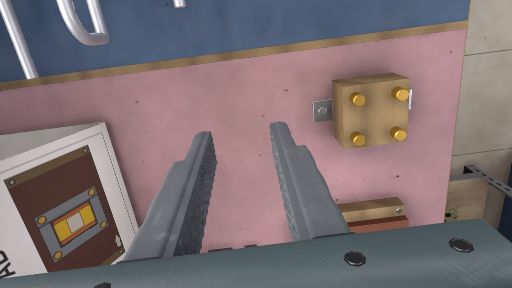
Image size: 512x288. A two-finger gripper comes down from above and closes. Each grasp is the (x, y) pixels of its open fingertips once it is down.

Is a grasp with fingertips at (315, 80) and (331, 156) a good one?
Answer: No

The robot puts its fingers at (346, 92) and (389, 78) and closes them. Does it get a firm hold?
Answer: No

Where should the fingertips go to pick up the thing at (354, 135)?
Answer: [[326, 115], [411, 104]]

